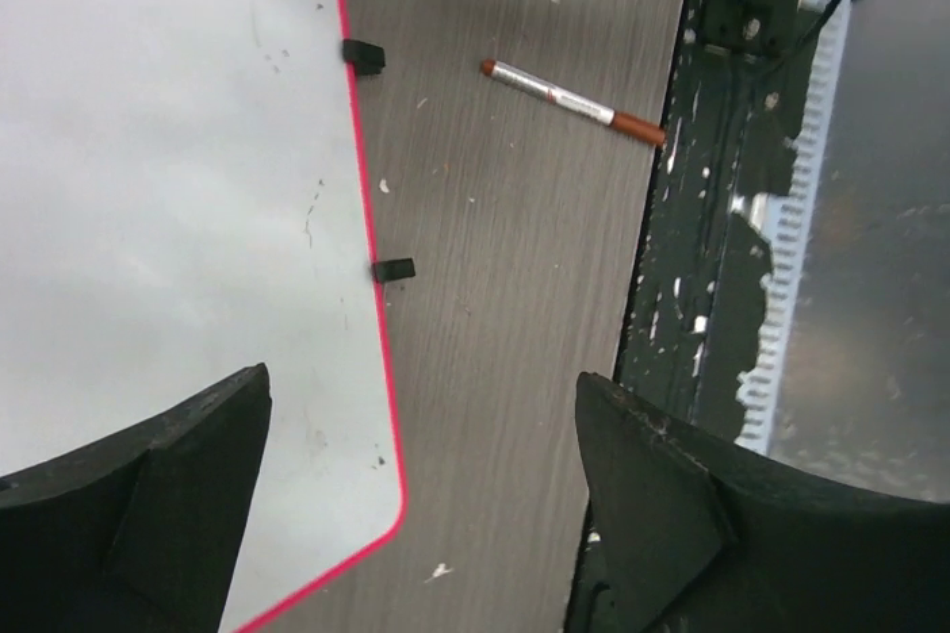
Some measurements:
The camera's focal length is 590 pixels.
How far is the black clip at <364, 54> in front of your fingers, counting only the gripper's forward direction? I need it in cm. A rough figure will do. Digits only.
Answer:
28
how far the marker at <508, 75> from gripper fingers
I need it in cm. A rough figure will do. Digits only.
Answer:
33
Please report the distance between the lens and the whiteboard at <112, 213>. I need it in cm. A rough figure will do. Digits only.
Answer:
26
Tell me which way, left or right, the TCP should go for the black clip at <364, 54>.
Answer:
left
